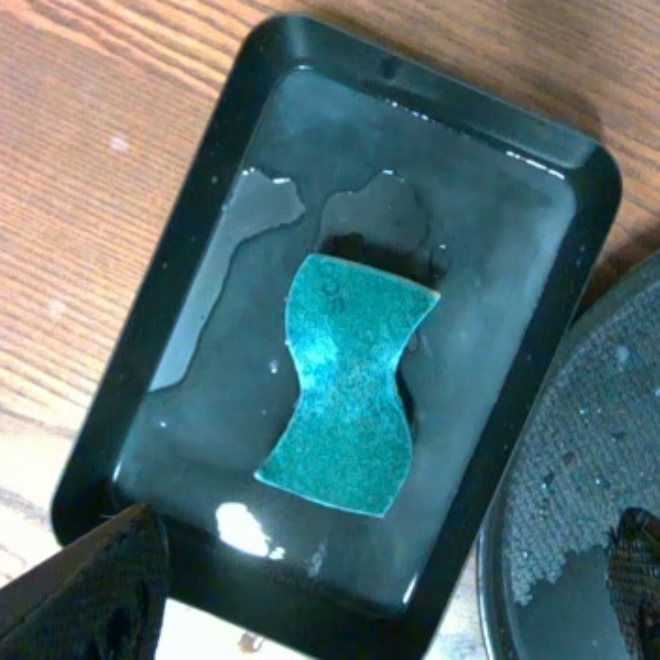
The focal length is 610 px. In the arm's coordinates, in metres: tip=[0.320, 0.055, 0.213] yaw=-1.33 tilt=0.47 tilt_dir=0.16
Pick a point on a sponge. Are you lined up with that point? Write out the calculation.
Sponge: at (349, 387)
Spot straight below the gripper: (371, 399)
Offset right in the image ≈ -0.010 m
Offset up in the image ≈ 0.007 m
Image right, in the arm's axes = (cos(yaw), sin(yaw)) = (cos(-1.33), sin(-1.33)) = (0.238, -0.971)
Image up, in the arm's axes = (-sin(yaw), cos(yaw)) = (0.971, 0.238)
Move = offset right · image right + offset up · image up = -0.010 · (0.238, -0.971) + 0.007 · (0.971, 0.238) = (0.004, 0.011) m
Goal = tip + move = (0.320, 0.055) + (0.004, 0.011) = (0.324, 0.066) m
Length of the move = √(0.004² + 0.011²) = 0.012 m
Lined up (within 0.02 m)? 0.012 < 0.02, so yes
